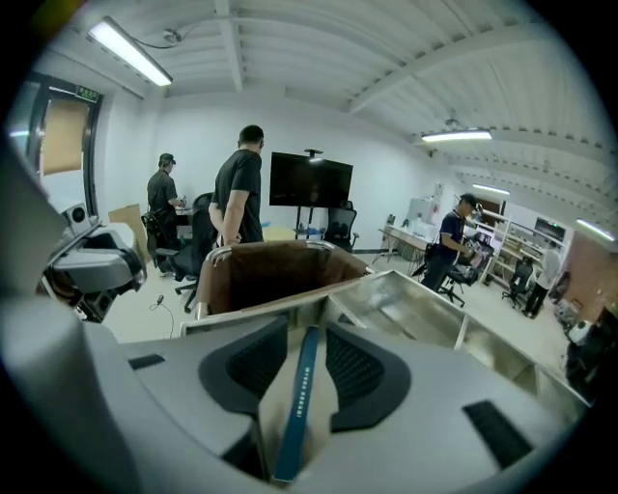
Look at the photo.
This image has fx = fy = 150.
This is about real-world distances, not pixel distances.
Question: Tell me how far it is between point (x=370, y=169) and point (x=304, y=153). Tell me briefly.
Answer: Estimated: 1.23 m.

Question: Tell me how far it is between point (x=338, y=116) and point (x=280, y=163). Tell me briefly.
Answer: Estimated: 1.31 m.

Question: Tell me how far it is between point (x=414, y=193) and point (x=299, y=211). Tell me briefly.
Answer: Estimated: 2.69 m.

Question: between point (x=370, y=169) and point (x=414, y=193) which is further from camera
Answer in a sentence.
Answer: Point (x=414, y=193) is further.

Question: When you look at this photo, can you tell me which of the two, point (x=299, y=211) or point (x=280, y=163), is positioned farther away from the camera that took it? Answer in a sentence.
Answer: Point (x=299, y=211) is more distant.

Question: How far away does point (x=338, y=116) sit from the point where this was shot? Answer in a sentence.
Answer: It's about 1.89 m away.

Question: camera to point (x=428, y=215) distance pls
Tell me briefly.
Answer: Close to 2.60 m.

